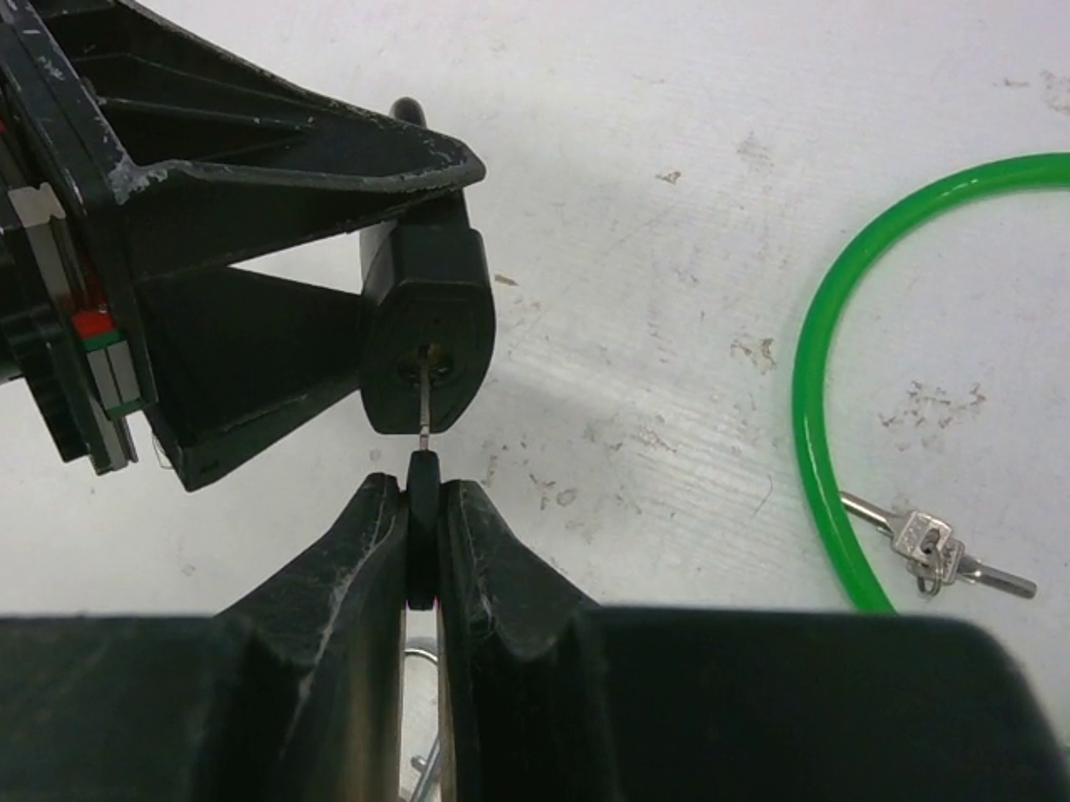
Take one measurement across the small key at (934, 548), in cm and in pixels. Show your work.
Physical span ≈ 2.2 cm
Edges: (916, 575), (949, 527)
Apparent span = √((949 - 916)² + (575 - 527)²) = 58 px
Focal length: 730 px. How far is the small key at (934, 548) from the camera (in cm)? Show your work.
Depth = focal length · physical span / apparent span = 730 · 2.2 / 58 = 27.7 cm
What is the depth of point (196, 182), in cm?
11.9
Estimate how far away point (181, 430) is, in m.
0.18
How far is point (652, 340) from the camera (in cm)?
33.5
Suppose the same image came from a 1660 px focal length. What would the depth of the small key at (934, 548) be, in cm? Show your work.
Depth = focal length · physical span / apparent span = 1660 · 2.2 / 58 = 63.0 cm
